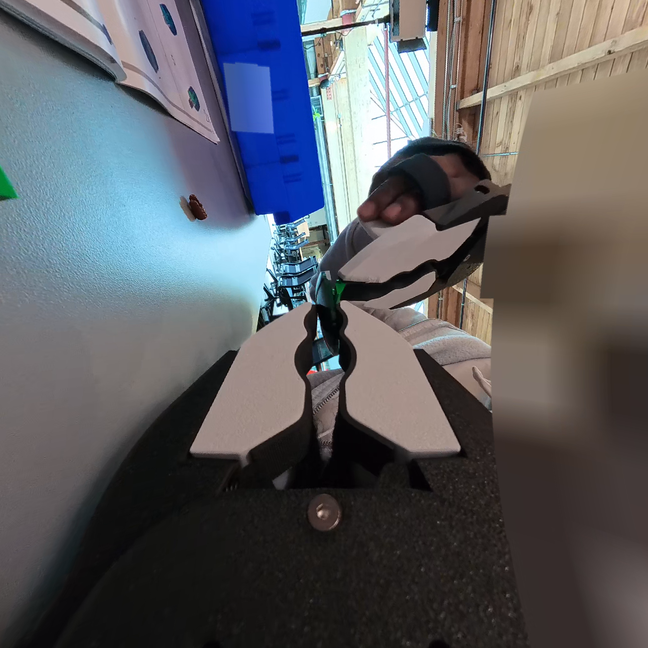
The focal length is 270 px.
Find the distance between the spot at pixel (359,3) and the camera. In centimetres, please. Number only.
481
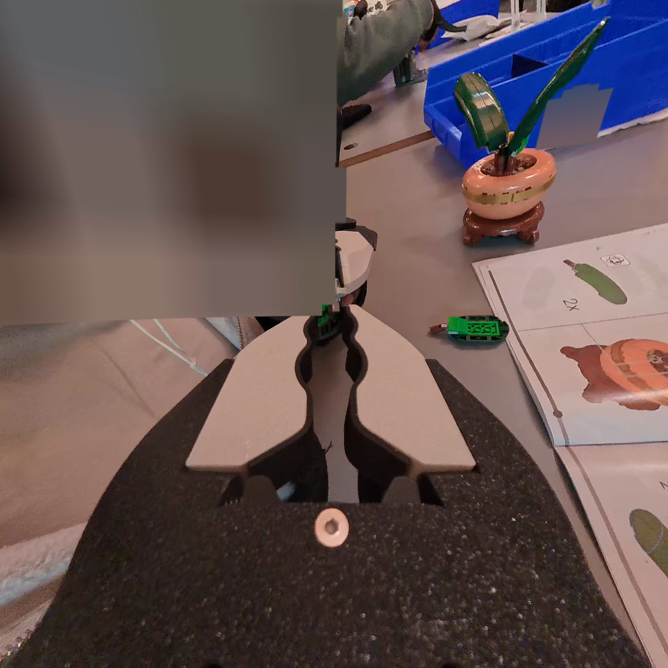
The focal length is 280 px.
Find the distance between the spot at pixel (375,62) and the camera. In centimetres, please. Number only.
59
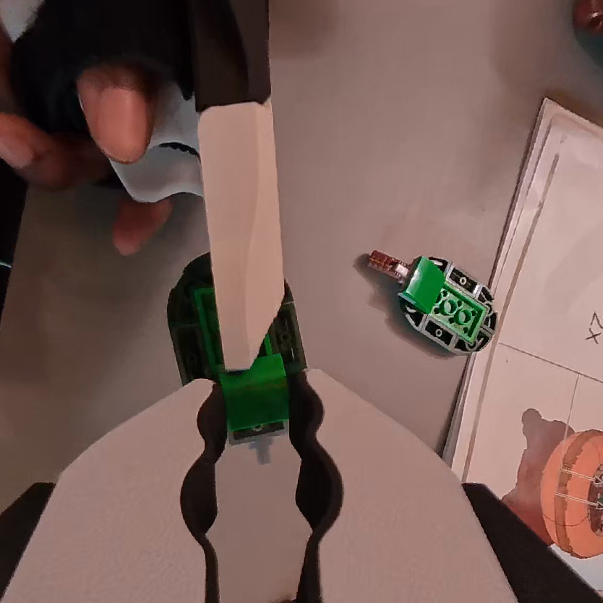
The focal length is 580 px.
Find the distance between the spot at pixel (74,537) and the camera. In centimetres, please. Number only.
8
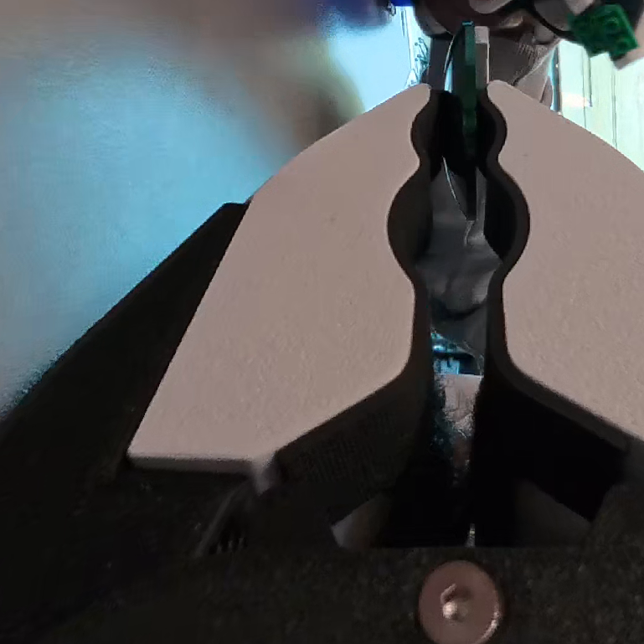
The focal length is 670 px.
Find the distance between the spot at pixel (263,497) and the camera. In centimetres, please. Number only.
7
